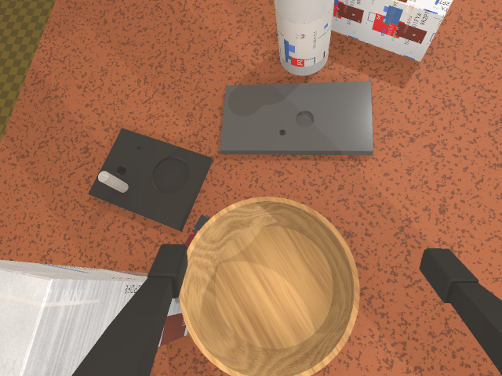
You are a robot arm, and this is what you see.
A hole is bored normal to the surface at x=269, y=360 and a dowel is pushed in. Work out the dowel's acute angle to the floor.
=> about 11°
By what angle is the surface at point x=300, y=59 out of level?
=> about 90°
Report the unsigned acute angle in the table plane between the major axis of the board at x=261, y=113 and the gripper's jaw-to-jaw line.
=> about 3°
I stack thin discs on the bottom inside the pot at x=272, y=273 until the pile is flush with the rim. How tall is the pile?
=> about 2 inches
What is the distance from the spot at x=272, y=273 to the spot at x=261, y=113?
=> about 6 inches
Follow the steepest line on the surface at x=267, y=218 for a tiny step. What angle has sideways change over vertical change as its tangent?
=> about 12°
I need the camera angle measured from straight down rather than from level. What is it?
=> about 18°
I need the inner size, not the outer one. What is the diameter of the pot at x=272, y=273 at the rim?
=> about 5 inches
